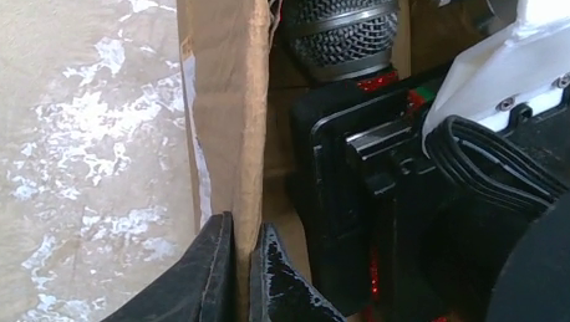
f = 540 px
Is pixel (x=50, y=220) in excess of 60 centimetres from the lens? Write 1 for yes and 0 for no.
0

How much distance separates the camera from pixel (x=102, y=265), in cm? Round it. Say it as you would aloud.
Thirty centimetres

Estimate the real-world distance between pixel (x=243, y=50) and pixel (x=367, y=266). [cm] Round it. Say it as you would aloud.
Eleven centimetres

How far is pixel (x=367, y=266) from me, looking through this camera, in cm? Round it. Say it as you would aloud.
Twenty centimetres

